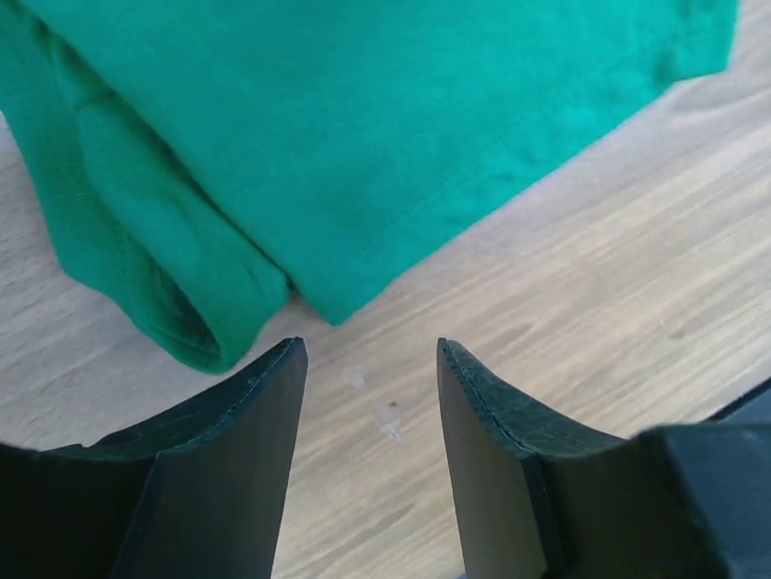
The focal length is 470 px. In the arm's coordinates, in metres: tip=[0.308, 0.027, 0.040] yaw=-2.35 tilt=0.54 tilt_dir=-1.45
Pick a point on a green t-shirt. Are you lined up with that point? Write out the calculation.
Green t-shirt: at (362, 121)
Spot straight below the gripper: (351, 315)
Gap right in the picture ~ 0.004 m
Gap up in the picture ~ 0.066 m
Picture right, in the arm's axes = (cos(yaw), sin(yaw)) = (cos(-2.35), sin(-2.35)) = (-0.703, -0.711)
Picture up, in the arm's axes = (-sin(yaw), cos(yaw)) = (0.711, -0.703)
Move = gap right * picture right + gap up * picture up = 0.004 * (-0.703, -0.711) + 0.066 * (0.711, -0.703) = (0.044, -0.049) m
Target = tip + move = (0.308, 0.027) + (0.044, -0.049) = (0.352, -0.022) m
Length of the move = sqrt(0.044**2 + (-0.049)**2) = 0.066 m
Lined up (within 0.02 m)? 0.066 >= 0.02, so no
